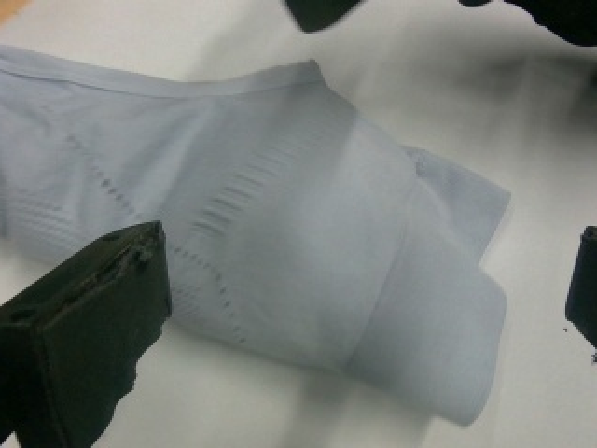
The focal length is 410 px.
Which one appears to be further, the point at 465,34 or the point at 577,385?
the point at 465,34

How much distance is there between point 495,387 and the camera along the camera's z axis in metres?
0.197

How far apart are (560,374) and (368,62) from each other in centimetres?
24.6

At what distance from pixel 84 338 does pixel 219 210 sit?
0.125 metres

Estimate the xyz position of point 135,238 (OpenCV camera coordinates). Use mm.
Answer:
(-31, 3, 80)

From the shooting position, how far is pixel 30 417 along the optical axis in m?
0.061

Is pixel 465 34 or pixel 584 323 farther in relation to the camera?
pixel 465 34

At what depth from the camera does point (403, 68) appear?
0.308 m

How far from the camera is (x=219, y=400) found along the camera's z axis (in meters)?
0.199

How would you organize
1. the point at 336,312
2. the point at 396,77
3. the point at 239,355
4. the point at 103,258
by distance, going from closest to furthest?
the point at 103,258, the point at 336,312, the point at 239,355, the point at 396,77

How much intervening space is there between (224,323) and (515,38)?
0.326 metres

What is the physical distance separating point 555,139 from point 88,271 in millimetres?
306

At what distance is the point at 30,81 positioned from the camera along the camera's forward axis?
8.53 inches

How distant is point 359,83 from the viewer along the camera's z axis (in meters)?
0.300

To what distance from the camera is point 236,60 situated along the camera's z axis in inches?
12.28

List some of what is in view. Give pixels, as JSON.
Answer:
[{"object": "garment", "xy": [290, 223]}]

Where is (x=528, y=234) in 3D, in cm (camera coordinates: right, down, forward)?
(14.2, 0.6, 23.8)

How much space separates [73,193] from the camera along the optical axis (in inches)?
7.66
